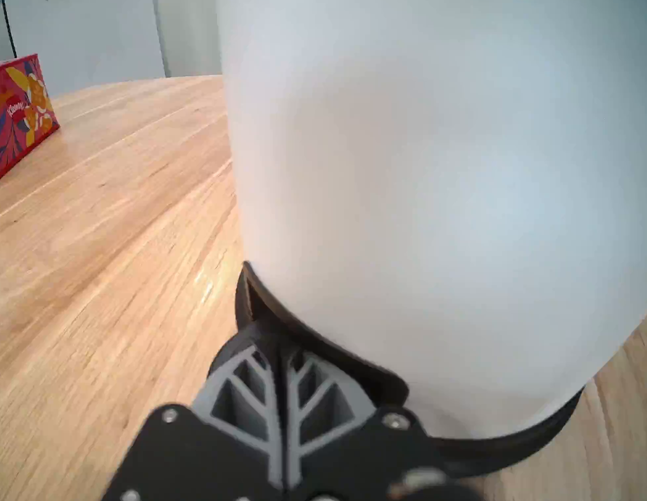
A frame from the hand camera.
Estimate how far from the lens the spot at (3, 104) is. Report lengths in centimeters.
28.3 cm
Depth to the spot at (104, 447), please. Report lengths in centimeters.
9.9 cm
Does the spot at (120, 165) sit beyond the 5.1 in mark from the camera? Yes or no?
Yes
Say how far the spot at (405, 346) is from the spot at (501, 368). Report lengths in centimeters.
2.6 cm
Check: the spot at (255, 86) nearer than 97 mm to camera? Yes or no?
Yes
